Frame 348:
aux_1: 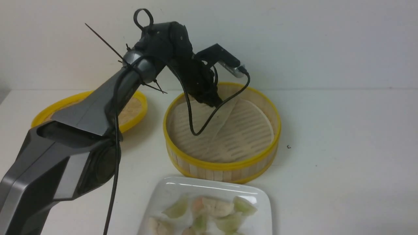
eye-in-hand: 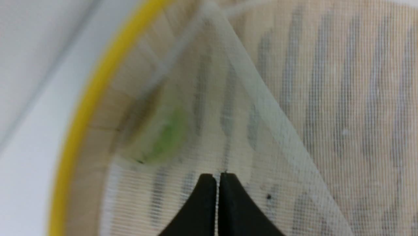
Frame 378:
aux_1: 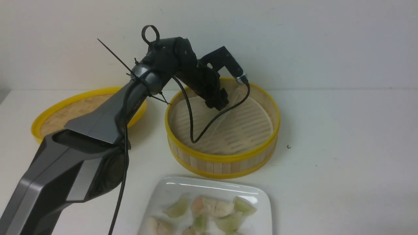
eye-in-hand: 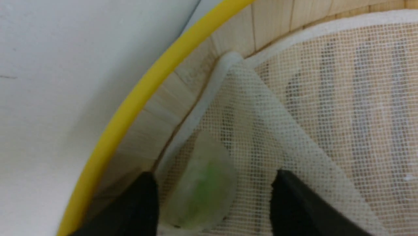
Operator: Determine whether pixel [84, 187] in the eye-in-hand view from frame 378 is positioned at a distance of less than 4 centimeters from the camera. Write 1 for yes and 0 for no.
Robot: 0
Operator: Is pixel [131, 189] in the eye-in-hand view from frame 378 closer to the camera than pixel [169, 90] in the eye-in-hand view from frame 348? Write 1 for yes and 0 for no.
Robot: 1
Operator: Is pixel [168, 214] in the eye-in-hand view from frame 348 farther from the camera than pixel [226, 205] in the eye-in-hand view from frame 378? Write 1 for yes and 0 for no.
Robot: 1
